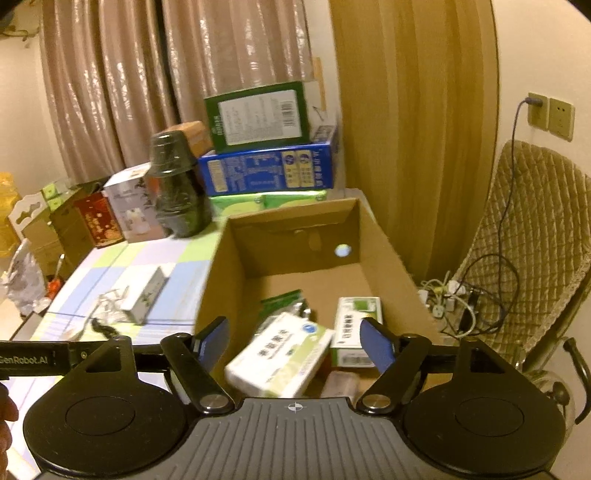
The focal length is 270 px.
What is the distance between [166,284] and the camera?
52.0 centimetres

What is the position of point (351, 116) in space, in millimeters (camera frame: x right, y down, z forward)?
(150, -360, 644)

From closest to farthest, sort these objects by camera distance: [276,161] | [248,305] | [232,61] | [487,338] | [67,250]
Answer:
1. [248,305]
2. [276,161]
3. [487,338]
4. [67,250]
5. [232,61]

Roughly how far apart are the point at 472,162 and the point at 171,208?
866 mm

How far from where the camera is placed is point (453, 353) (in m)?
0.078

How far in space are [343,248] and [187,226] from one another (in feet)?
1.247

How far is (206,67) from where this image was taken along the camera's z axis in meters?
1.215

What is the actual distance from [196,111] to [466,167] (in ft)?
4.581

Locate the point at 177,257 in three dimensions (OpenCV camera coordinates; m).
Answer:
(-0.267, 0.004, 0.594)

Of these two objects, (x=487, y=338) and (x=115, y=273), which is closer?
(x=115, y=273)

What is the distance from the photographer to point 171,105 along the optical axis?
4.301ft

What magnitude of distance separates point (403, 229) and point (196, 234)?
2.032 feet

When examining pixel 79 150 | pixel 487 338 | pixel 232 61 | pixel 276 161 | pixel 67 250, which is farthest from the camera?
pixel 79 150

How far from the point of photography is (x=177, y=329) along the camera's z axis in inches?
16.62

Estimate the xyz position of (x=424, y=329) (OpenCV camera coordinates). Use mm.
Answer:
(118, 67, 224)

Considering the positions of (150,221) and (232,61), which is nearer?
(150,221)

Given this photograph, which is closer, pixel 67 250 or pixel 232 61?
pixel 67 250

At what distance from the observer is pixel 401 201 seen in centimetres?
78.0

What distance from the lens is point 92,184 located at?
1.423 metres

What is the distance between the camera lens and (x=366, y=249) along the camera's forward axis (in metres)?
0.429

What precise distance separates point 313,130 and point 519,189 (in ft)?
1.797

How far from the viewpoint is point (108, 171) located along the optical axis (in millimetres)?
1506

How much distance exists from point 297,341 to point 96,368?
253mm
